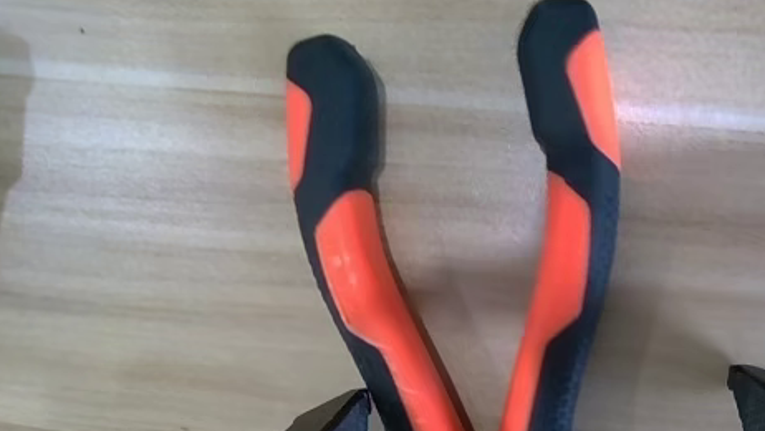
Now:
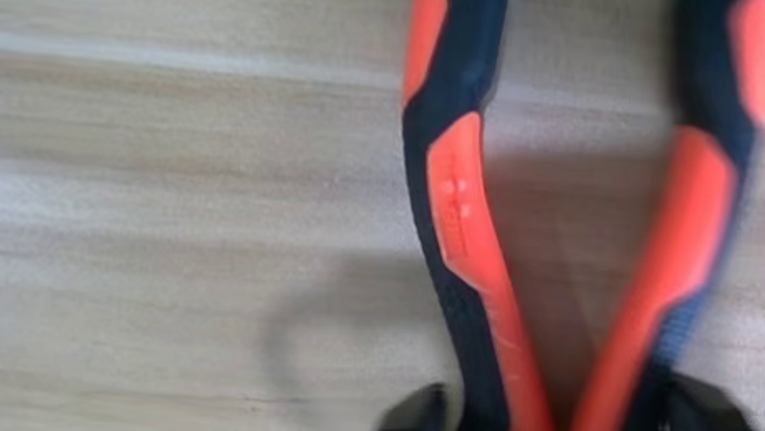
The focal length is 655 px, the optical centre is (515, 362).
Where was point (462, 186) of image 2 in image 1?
moved
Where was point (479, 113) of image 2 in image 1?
moved
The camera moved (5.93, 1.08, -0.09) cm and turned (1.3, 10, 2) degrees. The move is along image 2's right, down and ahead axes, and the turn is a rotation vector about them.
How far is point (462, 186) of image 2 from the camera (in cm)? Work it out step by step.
Same point in image 1: it moved, so can't triangulate
Estimated depth ≈ 11.3 cm
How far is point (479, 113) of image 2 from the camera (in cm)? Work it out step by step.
Same point in image 1: it moved, so can't triangulate
Estimated depth ≈ 11.6 cm
